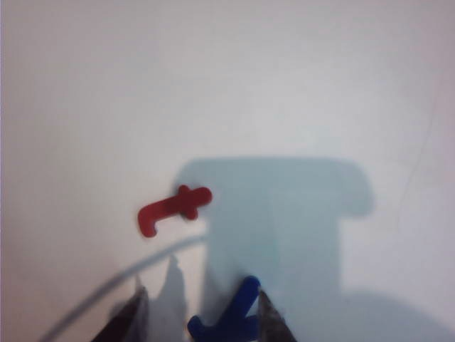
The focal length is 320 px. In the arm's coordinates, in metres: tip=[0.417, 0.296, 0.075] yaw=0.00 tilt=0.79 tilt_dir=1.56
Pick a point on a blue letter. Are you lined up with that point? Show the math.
Blue letter: pixel (225, 317)
Spot straight below the gripper: (209, 283)
Gap right in the image: about 0.007 m
Gap up in the image: about -0.012 m
Image right, in the arm's axes = (cos(yaw), sin(yaw)) = (cos(0.00), sin(0.00)) = (1.000, 0.000)
Image up, in the arm's axes = (-sin(yaw), cos(yaw)) = (0.000, 1.000)
Move = gap right * image right + gap up * image up = 0.007 * (1.000, 0.000) + (-0.012) * (0.000, 1.000) = (0.007, -0.012) m
New position = tip + move = (0.417, 0.296) + (0.007, -0.012) = (0.424, 0.284) m
Distance to move = sqrt(0.007^2 + (-0.012)^2) = 0.014 m
Lined up (within 0.02 m)? 0.014 < 0.02, so yes
